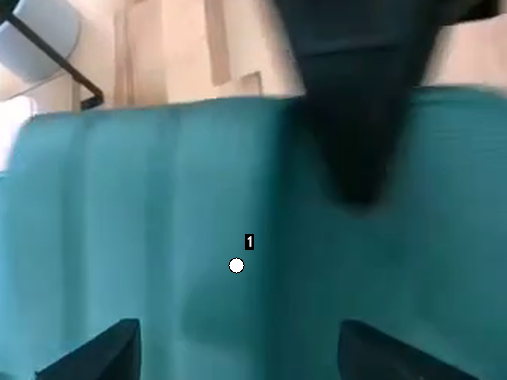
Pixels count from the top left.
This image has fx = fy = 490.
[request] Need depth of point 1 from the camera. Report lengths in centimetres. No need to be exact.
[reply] 11 cm.
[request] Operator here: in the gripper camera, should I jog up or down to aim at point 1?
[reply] Up.
